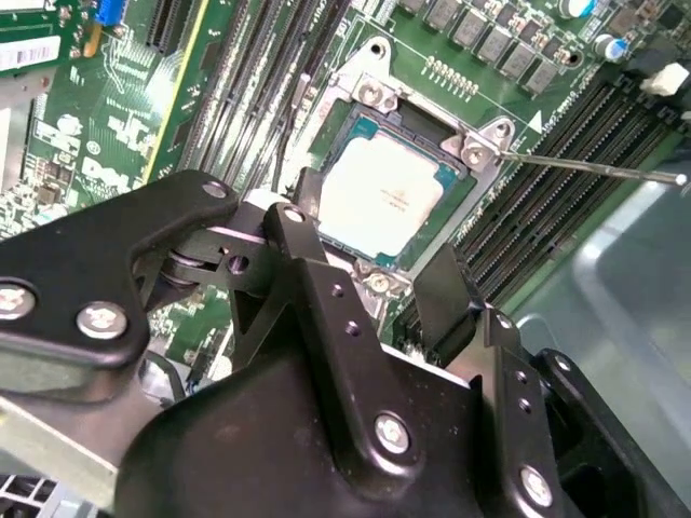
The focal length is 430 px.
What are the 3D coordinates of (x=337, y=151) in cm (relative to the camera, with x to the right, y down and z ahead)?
(-0.3, -4.1, 16.7)

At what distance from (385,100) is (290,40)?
40mm

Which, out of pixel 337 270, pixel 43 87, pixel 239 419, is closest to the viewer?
pixel 239 419

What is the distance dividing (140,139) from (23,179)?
0.196ft

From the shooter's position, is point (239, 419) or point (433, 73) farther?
point (433, 73)

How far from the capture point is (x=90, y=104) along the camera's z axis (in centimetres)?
16.6

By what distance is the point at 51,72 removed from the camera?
13.8 cm

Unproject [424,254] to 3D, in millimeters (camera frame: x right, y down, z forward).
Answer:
(37, -1, 194)

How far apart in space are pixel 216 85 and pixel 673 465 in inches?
7.54

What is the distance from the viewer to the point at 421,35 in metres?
0.15

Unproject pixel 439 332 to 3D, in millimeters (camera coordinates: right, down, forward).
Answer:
(30, 24, 133)

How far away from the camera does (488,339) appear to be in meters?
0.11

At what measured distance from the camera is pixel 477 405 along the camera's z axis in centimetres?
8.9

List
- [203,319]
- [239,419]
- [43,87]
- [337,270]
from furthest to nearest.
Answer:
[203,319] → [43,87] → [337,270] → [239,419]

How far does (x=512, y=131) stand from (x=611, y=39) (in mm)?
42

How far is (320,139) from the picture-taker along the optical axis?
16.9 centimetres

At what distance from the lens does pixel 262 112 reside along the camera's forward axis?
0.16m

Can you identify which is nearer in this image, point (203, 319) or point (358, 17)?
point (358, 17)

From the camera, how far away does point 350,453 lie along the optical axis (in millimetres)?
61

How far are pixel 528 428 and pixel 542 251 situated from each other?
0.416ft

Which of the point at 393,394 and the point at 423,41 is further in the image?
the point at 423,41

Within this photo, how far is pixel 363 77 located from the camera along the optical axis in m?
0.15
